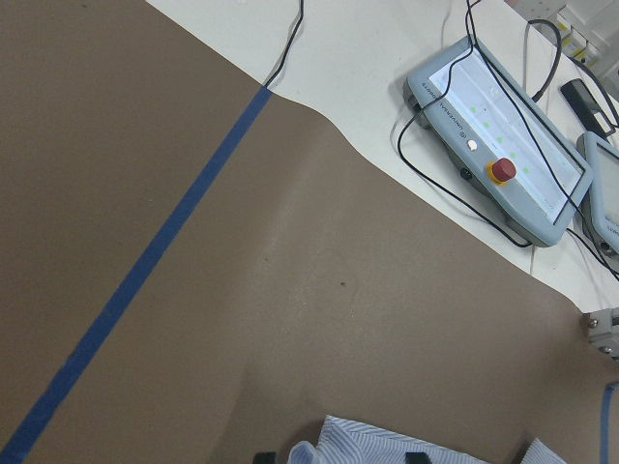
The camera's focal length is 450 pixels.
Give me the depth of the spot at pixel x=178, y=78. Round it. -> approximately 0.32m
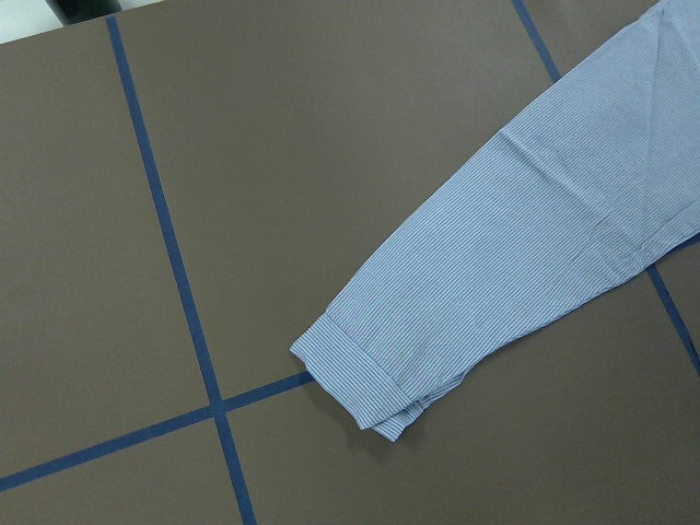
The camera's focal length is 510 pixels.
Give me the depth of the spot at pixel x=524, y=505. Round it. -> approximately 0.41m
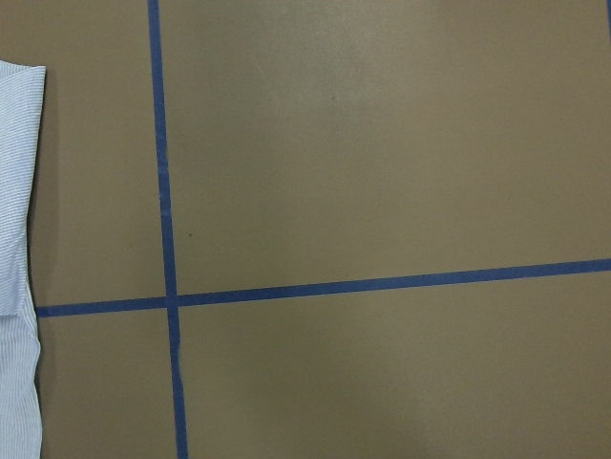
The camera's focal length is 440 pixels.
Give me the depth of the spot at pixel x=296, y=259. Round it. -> approximately 0.39m
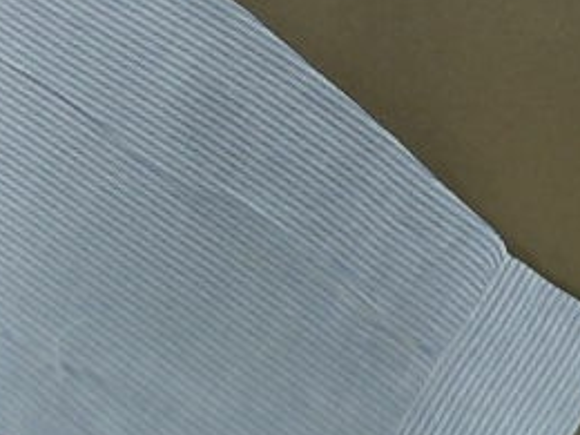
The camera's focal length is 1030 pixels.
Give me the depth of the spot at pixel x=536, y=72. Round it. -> approximately 0.30m
